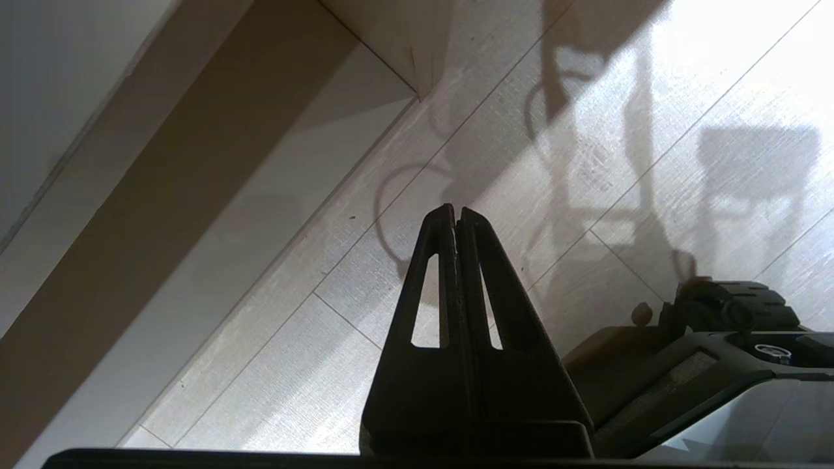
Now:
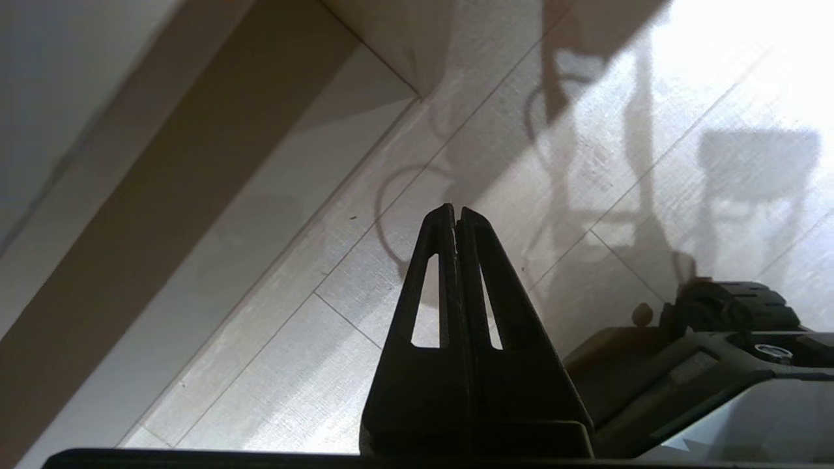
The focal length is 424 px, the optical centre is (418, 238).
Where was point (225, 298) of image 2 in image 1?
[223, 298]
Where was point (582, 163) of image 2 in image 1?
[582, 163]
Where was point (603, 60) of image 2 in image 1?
[603, 59]
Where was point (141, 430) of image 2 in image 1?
[140, 430]
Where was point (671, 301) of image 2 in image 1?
[670, 300]
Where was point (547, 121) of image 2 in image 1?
[547, 120]
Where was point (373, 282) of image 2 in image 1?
[372, 282]
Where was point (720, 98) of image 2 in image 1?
[720, 97]
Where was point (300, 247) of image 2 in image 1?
[299, 246]
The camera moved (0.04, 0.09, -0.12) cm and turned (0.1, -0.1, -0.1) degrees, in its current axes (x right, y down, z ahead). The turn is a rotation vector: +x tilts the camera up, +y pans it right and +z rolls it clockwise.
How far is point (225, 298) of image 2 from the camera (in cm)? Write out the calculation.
Match in image 1: (223, 298)
Lens distortion: small
Corrected for the turn = (223, 298) rotated by (-0.1, 0.1, 0.1) degrees = (224, 298)
Shift in x = 224 - 225 = -1 px, too small to triangulate
Depth ~ 46.6 cm
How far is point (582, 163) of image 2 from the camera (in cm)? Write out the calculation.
Match in image 1: (582, 163)
Lens distortion: small
Corrected for the turn = (582, 163) rotated by (-0.1, 0.1, 0.1) degrees = (583, 164)
Shift in x = 583 - 582 = 1 px, too small to triangulate
Depth ~ 49.7 cm
